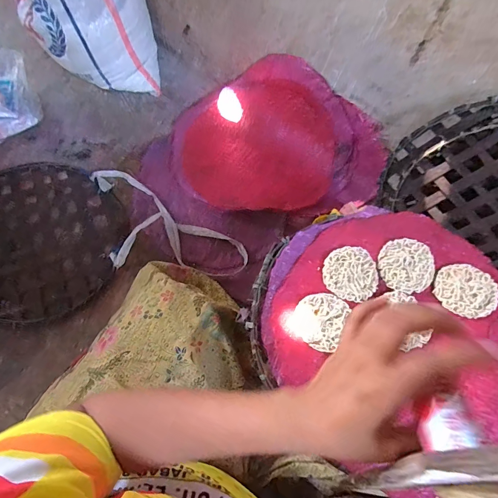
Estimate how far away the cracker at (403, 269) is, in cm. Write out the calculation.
Opposite edges: (377, 266), (435, 266)
Real size: about 8.2 cm
Size in pixels = 435 - 377 = 58 px
Focal length: about 340 px
Distance from the camera = focal length * real size / size in pixels = 340 * 8.2 / 58 = 48.1 cm
